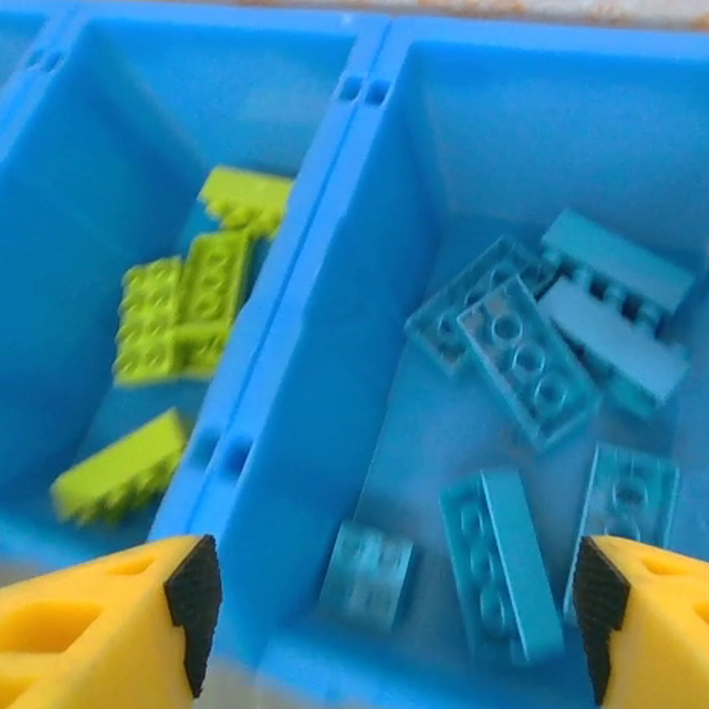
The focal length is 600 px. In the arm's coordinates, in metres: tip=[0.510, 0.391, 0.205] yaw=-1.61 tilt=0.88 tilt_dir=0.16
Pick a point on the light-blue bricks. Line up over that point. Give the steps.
Light-blue bricks: pixel (541, 359)
Where the gripper would land: (485, 580)
Offset right in the image ≈ 0.030 m
Offset up in the image ≈ 0.085 m
Image right, in the arm's axes = (cos(yaw), sin(yaw)) = (cos(-1.61), sin(-1.61)) = (-0.039, -0.999)
Image up, in the arm's axes = (-sin(yaw), cos(yaw)) = (0.999, -0.039)
Move = offset right × image right + offset up × image up = 0.030 × (-0.039, -0.999) + 0.085 × (0.999, -0.039) = (0.084, -0.033) m
Target = tip + move = (0.510, 0.391) + (0.084, -0.033) = (0.594, 0.358) m
Distance to move = √(0.084² + (-0.033)²) = 0.090 m
Lined up before the move (within 0.02 m)? 0.090 ≥ 0.02, so no
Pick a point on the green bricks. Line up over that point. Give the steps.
Green bricks: pixel (190, 314)
Where the gripper would land: (485, 580)
Offset right in the image ≈ -0.141 m
Offset up in the image ≈ 0.127 m
Image right, in the arm's axes = (cos(yaw), sin(yaw)) = (cos(-1.61), sin(-1.61)) = (-0.039, -0.999)
Image up, in the arm's axes = (-sin(yaw), cos(yaw)) = (0.999, -0.039)
Move = offset right × image right + offset up × image up = -0.141 × (-0.039, -0.999) + 0.127 × (0.999, -0.039) = (0.132, 0.136) m
Target = tip + move = (0.510, 0.391) + (0.132, 0.136) = (0.642, 0.527) m
Distance to move = √(0.132² + 0.136²) = 0.190 m
Lined up before the move (within 0.02 m)? 0.190 ≥ 0.02, so no
